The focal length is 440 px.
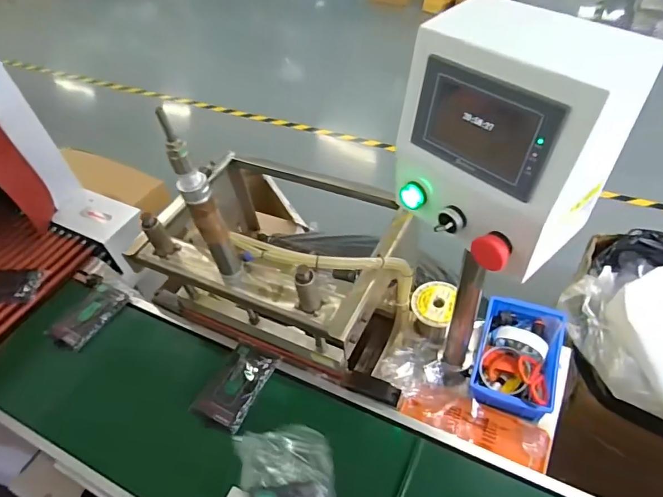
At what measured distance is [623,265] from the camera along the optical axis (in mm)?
1166

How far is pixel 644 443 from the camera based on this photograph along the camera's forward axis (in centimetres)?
107.7

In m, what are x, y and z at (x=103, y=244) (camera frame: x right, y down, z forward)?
(-0.509, -0.006, 1.000)

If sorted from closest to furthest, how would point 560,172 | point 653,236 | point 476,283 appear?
point 560,172, point 476,283, point 653,236

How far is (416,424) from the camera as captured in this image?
2.275 feet

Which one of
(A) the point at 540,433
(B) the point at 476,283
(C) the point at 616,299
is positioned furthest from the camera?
(C) the point at 616,299

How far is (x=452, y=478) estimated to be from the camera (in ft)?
2.336

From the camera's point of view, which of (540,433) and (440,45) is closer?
(440,45)

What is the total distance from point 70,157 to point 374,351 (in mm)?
1752

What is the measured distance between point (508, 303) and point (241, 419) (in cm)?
52.5

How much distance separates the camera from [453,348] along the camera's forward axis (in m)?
0.736

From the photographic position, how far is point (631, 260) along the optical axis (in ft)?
3.809

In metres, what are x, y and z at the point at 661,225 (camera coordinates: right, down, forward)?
(1.434, -0.097, 1.902)

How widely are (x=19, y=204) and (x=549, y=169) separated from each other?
106.3 cm

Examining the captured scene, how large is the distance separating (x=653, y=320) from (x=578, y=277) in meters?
0.173

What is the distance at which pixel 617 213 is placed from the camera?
2.011m

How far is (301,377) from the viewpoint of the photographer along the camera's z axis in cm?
73.8

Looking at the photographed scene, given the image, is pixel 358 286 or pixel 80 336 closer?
pixel 358 286

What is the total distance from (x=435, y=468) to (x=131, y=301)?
64.3 centimetres

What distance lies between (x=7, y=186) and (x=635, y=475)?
5.396ft

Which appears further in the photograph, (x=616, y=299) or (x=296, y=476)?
(x=616, y=299)

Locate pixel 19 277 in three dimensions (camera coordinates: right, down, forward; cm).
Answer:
(-66.2, 6.3, 95.0)

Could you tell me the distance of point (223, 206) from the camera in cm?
88.1
